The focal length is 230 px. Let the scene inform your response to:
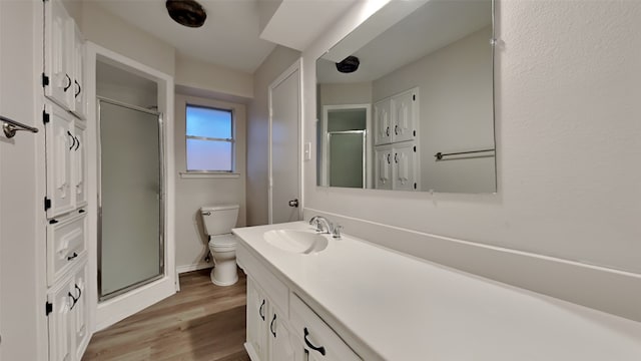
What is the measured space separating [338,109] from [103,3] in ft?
6.29

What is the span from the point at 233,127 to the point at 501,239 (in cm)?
302

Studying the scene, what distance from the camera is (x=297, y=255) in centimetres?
92

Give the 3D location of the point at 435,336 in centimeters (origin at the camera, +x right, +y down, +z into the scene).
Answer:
(22, 30, 43)

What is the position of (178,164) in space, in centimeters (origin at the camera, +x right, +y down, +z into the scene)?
(-166, -18, 267)

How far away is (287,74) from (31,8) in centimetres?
138

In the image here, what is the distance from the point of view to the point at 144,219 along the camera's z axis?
2285 millimetres

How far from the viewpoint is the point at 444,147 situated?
87 cm

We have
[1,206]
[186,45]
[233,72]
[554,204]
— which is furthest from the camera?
[233,72]

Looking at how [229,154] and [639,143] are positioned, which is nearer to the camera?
[639,143]

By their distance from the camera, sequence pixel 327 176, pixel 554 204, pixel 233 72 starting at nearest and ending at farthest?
pixel 554 204 < pixel 327 176 < pixel 233 72

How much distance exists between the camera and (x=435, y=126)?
0.89m

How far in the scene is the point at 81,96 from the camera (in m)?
1.49

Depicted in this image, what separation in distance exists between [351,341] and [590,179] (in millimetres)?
682

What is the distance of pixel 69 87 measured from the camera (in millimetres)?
1280

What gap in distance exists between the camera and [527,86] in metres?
0.64

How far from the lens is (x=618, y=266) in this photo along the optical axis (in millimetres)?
505

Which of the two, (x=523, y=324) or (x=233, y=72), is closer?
(x=523, y=324)

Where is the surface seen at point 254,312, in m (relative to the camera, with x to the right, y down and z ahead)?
(-0.37, 0.75, 1.29)

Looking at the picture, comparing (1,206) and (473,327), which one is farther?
(1,206)

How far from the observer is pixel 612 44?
52 cm

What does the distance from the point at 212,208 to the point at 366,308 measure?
8.20 ft

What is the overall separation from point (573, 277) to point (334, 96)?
1.28m
